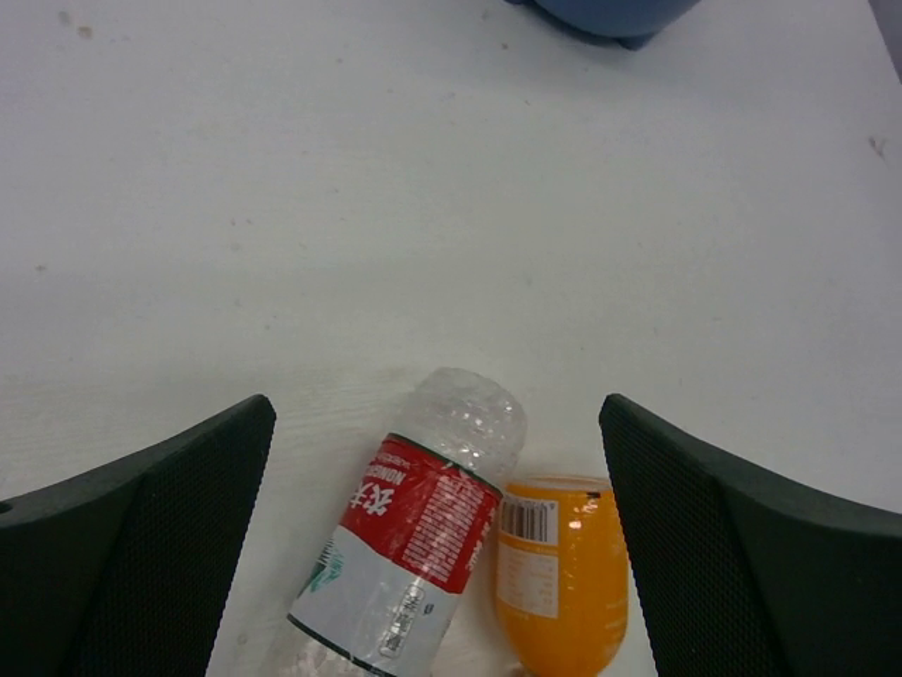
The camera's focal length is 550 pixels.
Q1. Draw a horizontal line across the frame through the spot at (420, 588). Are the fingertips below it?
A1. No

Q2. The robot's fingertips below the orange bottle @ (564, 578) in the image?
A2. No

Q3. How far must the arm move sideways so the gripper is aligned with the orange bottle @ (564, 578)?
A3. Right: 5.5cm

